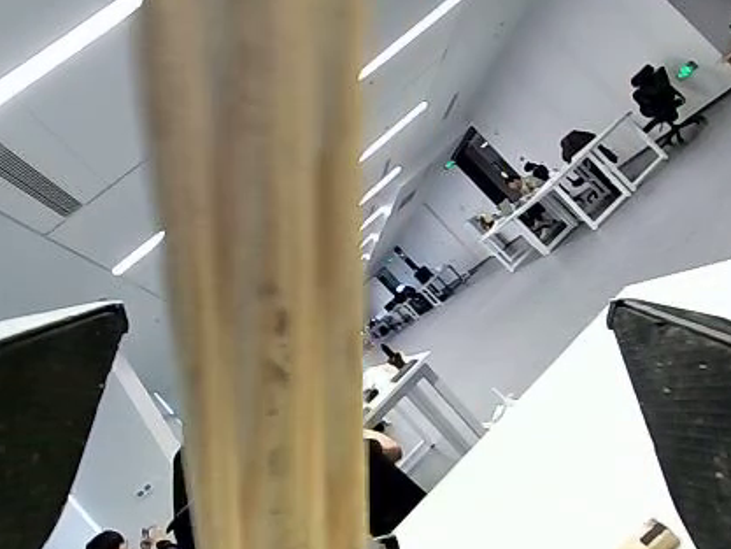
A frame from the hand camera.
the depth at point (647,414) in mm? Answer in JSON.
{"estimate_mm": 90}
Need depth of point (62,341) from the camera. Answer in mm. Answer in JSON.
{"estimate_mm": 78}
Can you see whether point (588,521) or point (253,137) is farther from the camera? Answer in JSON.
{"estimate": "point (588,521)"}
